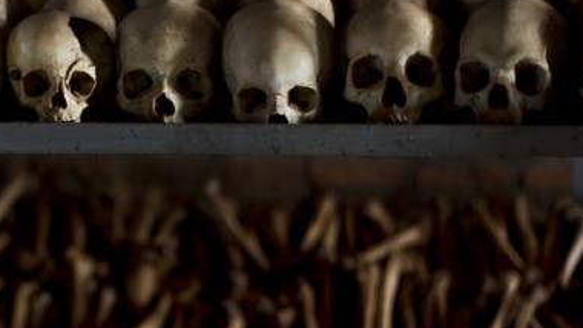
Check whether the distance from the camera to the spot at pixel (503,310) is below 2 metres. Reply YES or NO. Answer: NO.
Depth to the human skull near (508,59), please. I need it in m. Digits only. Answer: 2.33
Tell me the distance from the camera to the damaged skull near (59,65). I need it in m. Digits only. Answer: 2.41
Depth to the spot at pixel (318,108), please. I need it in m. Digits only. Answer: 2.41
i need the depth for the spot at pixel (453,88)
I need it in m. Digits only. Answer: 2.42
